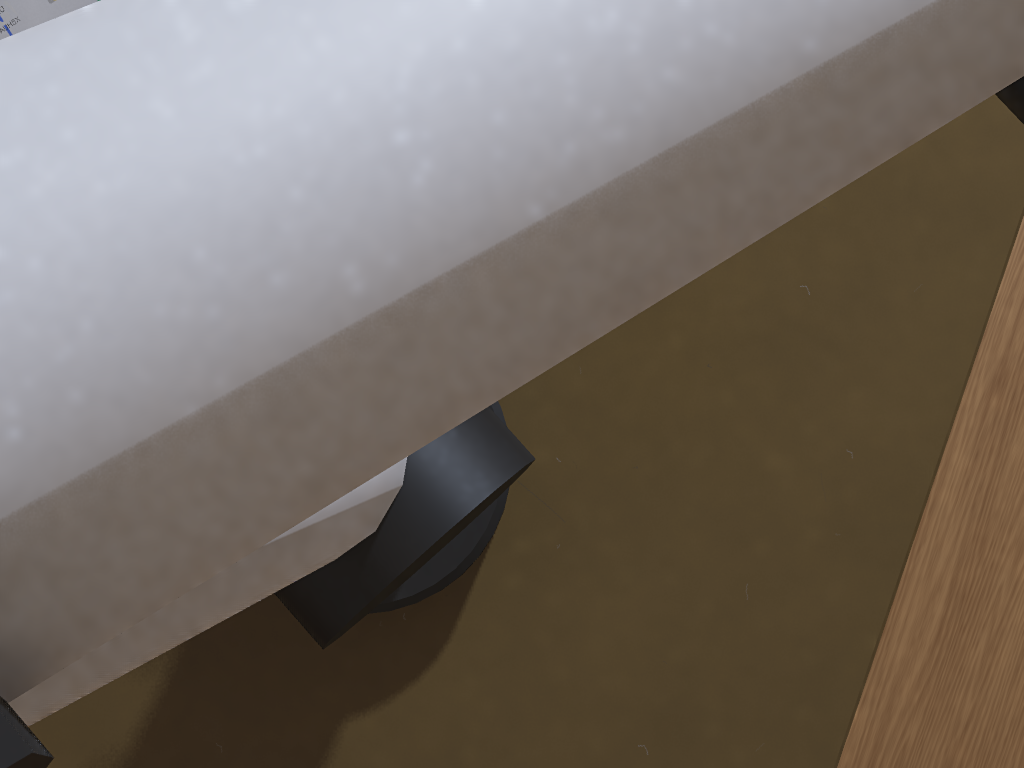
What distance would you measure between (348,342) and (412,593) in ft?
1.777

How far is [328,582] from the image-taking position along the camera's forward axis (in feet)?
1.875

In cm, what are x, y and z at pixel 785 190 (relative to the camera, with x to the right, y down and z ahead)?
(4.7, -3.3, 27.6)

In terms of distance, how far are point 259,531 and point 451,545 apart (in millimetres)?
525

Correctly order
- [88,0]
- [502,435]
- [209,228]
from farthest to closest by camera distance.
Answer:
[88,0] → [502,435] → [209,228]

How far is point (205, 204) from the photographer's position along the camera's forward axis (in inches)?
8.12

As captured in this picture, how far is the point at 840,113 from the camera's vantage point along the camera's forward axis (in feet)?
0.897

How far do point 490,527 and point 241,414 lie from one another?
1.798 ft

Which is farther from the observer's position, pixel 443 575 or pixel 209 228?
pixel 443 575

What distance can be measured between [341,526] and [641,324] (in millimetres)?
334

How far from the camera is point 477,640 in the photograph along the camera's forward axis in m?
0.782

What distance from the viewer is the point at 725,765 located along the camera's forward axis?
2.545 ft

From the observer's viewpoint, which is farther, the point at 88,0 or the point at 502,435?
the point at 88,0

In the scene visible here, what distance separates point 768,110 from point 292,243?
8.9 cm

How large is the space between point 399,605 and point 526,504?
3.30 inches

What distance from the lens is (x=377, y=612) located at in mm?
752

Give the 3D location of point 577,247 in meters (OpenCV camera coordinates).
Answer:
(0.010, -0.021, 0.242)

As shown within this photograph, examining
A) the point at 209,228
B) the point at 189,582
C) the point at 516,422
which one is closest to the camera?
the point at 209,228

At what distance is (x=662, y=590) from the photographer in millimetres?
785

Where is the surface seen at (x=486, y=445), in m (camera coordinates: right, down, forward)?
(-0.009, 0.023, 0.589)

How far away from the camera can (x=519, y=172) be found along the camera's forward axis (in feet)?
0.758

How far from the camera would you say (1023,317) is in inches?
57.32
